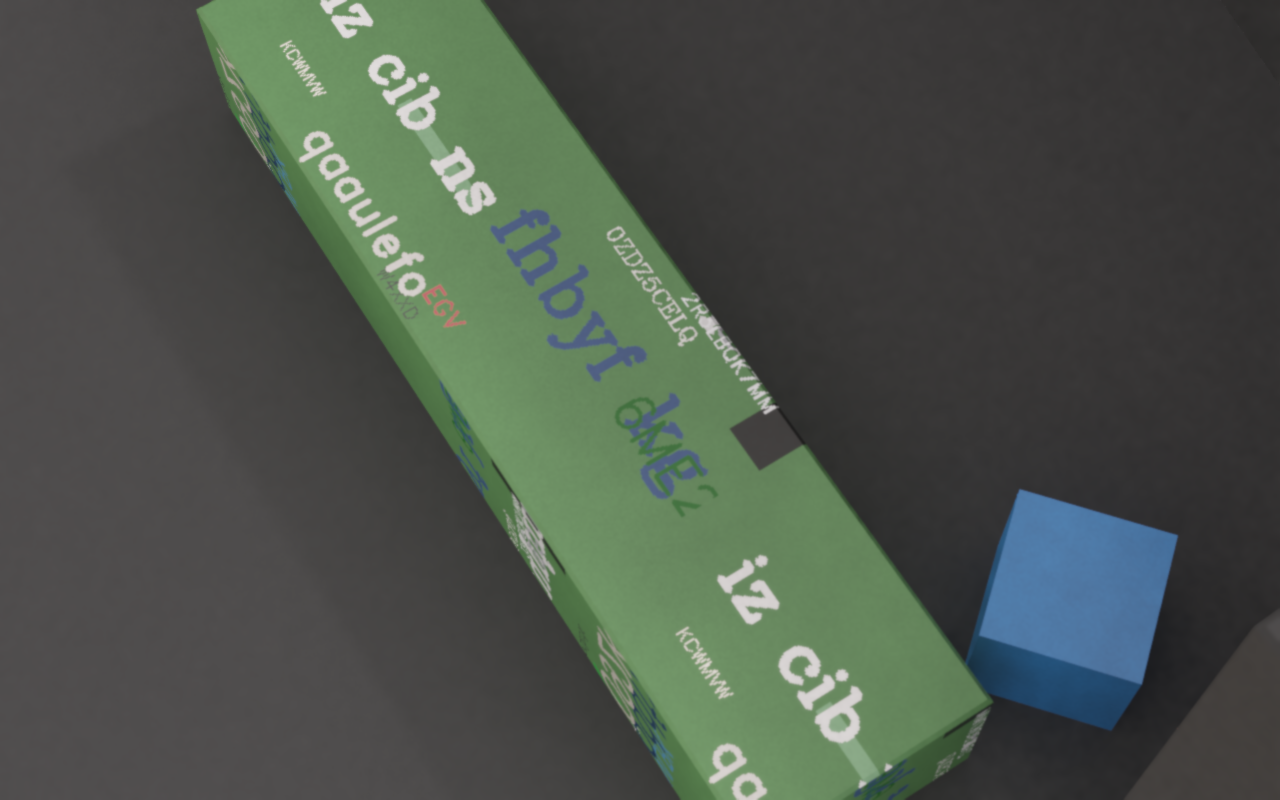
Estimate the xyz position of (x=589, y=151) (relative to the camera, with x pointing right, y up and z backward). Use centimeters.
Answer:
(-1.0, 4.7, -41.8)

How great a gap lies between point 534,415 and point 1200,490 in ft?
0.435

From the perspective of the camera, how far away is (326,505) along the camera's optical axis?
16.89 inches

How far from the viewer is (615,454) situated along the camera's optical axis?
39.2cm

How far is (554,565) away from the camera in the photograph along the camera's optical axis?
39.3cm

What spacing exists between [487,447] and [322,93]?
0.081 m

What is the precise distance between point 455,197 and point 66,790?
0.430 ft

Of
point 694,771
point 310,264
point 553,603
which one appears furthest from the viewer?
point 310,264

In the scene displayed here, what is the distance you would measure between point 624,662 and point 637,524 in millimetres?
25

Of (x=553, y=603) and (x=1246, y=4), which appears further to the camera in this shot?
(x=1246, y=4)

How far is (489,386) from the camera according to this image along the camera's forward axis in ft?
1.305

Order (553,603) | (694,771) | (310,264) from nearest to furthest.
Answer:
(694,771)
(553,603)
(310,264)

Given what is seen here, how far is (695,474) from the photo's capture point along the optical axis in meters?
0.390

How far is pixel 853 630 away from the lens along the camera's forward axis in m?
0.378

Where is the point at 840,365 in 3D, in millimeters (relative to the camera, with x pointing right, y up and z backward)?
(40, 7, -440)

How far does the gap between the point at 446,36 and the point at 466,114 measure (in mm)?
18

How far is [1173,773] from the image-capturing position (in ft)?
0.975

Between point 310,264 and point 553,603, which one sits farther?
point 310,264

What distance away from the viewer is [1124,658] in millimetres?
384

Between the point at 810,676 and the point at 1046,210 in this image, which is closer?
the point at 810,676

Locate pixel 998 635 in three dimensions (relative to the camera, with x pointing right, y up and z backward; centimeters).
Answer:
(6.3, -4.1, -38.6)

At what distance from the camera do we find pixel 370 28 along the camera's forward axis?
0.430 metres

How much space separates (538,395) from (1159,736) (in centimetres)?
13.1
